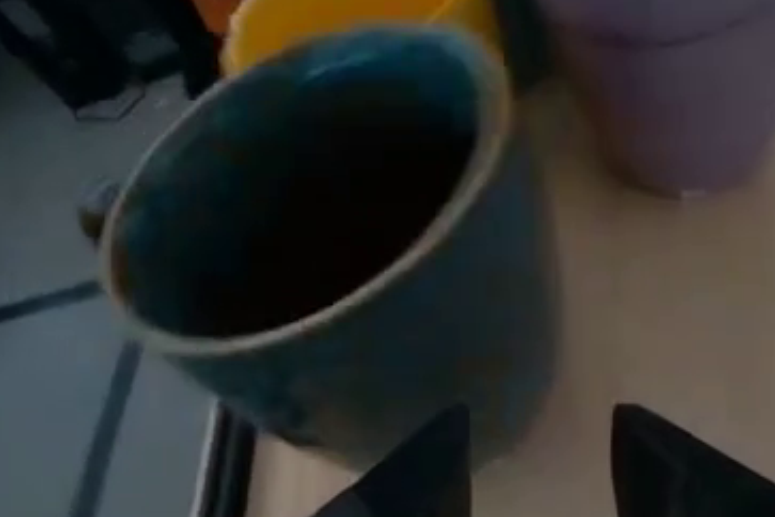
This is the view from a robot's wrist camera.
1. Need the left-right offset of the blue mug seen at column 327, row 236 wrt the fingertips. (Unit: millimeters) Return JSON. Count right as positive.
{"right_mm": -57}
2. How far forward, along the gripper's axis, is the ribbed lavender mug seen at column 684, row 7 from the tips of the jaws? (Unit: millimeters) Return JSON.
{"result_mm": 104}
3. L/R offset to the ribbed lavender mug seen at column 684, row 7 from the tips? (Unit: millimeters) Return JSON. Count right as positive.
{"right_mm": 41}
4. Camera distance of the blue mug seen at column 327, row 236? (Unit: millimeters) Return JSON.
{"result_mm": 198}
